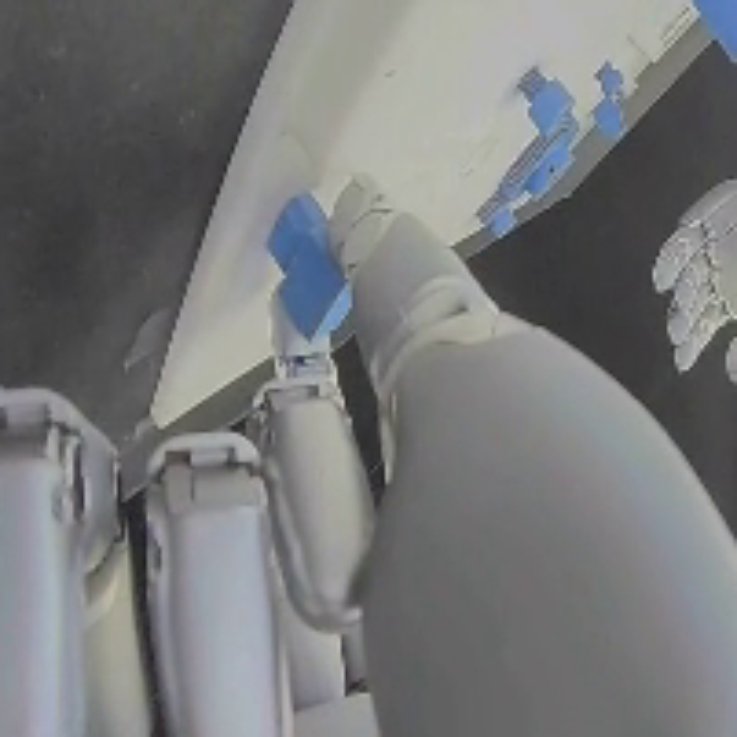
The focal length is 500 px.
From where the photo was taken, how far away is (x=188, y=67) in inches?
2.90

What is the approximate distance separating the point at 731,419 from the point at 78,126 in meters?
1.326

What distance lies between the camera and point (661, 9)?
0.643 ft

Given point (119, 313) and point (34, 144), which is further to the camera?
point (119, 313)

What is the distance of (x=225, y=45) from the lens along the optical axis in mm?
76

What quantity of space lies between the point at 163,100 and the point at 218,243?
40 millimetres

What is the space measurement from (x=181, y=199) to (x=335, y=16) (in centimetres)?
4.5

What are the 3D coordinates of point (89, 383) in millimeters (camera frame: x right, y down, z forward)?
(-77, 3, 126)

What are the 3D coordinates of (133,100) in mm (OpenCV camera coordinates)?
(-38, -34, 71)

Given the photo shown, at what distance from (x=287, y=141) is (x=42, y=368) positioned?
0.070 metres

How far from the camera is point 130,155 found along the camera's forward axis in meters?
0.079

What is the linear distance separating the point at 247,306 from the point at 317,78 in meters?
0.082

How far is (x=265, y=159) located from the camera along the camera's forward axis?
0.099 meters

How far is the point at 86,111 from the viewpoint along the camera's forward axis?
2.54 inches

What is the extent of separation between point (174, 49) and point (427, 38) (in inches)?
1.84

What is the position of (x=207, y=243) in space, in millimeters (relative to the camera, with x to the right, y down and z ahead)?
(-39, -24, 116)

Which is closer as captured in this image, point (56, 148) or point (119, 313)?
point (56, 148)

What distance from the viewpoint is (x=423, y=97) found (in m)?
0.111

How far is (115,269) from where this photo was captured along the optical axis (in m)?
0.100

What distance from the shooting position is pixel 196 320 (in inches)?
5.35
